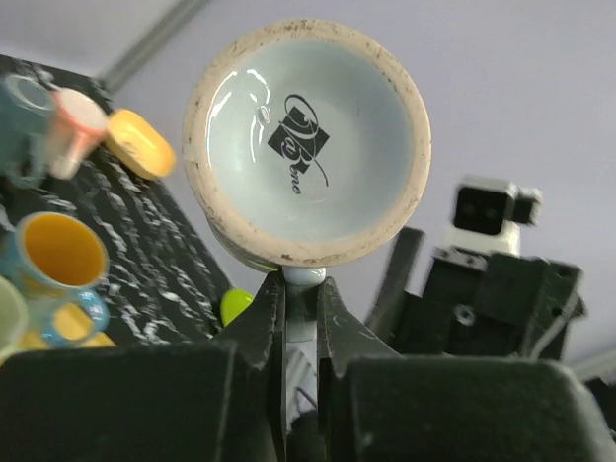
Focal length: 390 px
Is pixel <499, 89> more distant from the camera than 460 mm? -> yes
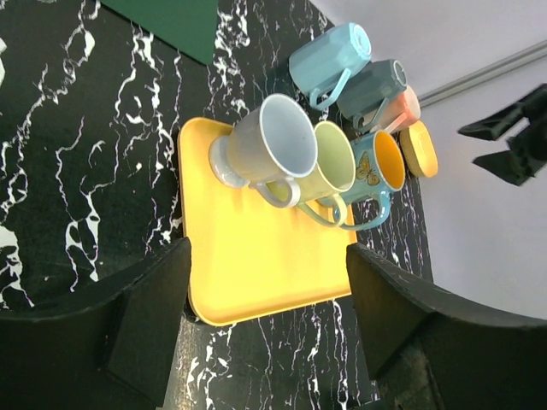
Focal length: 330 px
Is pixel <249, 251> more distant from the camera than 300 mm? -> yes
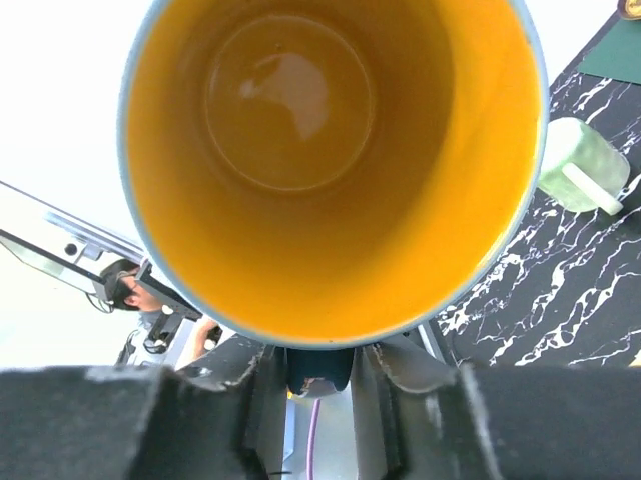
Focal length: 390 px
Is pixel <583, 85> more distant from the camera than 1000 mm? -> no
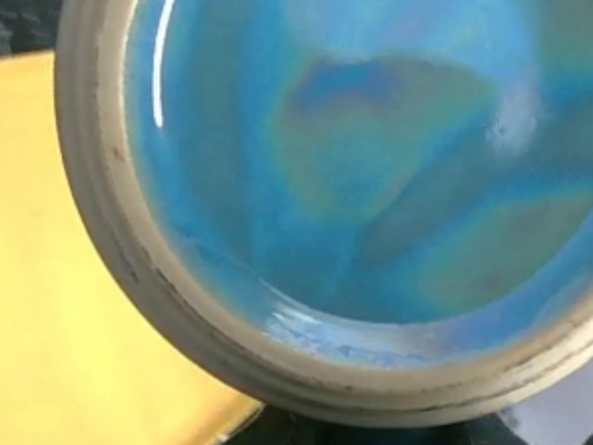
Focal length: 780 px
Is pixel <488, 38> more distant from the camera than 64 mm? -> yes
